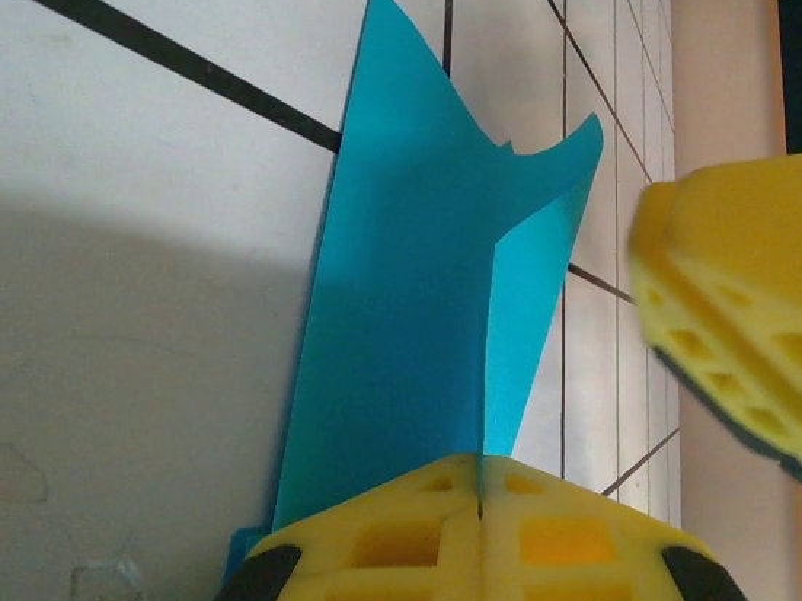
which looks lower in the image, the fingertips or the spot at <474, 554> the spot at <474, 554>
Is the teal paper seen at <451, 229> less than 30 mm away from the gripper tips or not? no
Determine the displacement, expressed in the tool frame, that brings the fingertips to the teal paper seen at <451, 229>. left: 4 mm, up: 22 mm, forward: 56 mm
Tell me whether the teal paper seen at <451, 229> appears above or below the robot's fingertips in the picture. above
